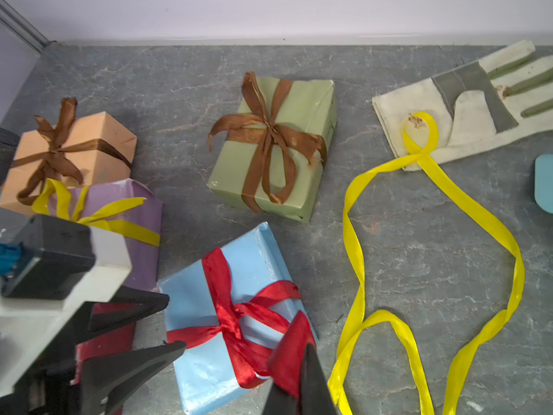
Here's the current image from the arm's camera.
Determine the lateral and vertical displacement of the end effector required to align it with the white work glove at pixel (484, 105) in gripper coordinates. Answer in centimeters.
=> The gripper should go 26 cm right and 5 cm up.
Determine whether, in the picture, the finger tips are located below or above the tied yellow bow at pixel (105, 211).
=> The finger tips appear below the tied yellow bow at pixel (105, 211) in the picture.
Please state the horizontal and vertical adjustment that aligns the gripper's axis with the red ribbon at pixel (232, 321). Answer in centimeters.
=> To line the gripper up with the red ribbon at pixel (232, 321) in its own frame, it should move 6 cm left and 11 cm down.
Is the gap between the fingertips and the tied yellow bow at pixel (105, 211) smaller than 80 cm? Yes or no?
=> yes
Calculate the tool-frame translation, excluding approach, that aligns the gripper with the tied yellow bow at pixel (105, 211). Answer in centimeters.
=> To center the tied yellow bow at pixel (105, 211) on the tool axis, the gripper moves 25 cm left and 6 cm down.
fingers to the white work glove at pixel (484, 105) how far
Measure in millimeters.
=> About 426 mm straight-line.
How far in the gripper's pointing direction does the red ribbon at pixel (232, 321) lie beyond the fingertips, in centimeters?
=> About 12 cm, forward only.
